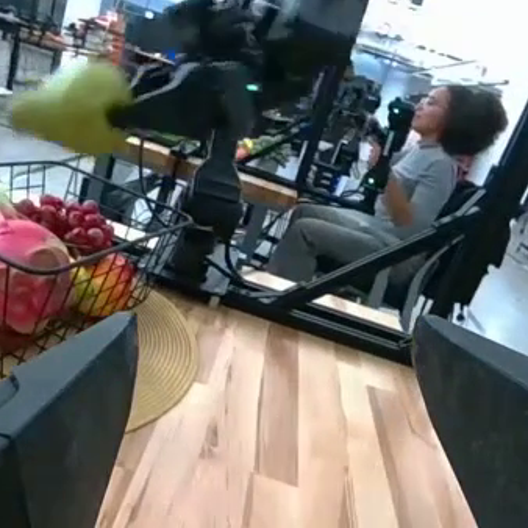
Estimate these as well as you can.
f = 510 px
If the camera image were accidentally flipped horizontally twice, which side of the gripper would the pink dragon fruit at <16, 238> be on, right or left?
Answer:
left
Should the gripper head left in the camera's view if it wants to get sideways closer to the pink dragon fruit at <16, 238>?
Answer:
yes
